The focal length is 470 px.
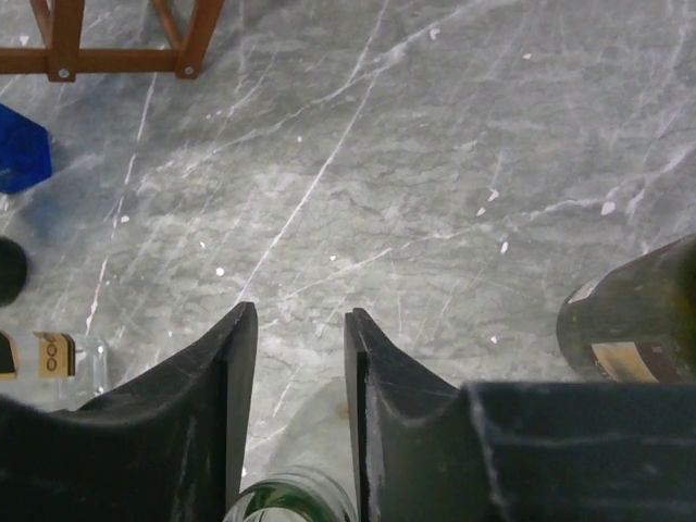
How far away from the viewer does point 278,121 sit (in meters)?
0.409

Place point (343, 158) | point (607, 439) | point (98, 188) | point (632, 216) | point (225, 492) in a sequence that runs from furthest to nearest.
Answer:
point (98, 188) → point (343, 158) → point (632, 216) → point (225, 492) → point (607, 439)

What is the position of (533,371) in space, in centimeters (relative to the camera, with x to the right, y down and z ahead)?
(12.8, 7.6, 33.4)

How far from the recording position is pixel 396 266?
36.6 centimetres

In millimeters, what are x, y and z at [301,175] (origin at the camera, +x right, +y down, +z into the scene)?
(-39, -72, 395)

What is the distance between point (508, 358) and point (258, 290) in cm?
19.7

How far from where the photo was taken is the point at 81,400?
0.370 m

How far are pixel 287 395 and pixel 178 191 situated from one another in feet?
0.669

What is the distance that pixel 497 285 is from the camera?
1.145ft

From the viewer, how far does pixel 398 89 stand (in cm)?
39.1

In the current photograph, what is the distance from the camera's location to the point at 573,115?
0.360m

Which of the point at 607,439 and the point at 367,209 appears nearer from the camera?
the point at 607,439

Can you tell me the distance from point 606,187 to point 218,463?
0.339m

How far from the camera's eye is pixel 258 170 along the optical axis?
0.404m

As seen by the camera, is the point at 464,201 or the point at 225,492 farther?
the point at 464,201

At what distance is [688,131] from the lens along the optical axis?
342 mm

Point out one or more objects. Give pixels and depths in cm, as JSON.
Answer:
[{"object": "wine bottle", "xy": [683, 305], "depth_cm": 16.3}]

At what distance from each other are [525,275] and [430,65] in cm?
18.6
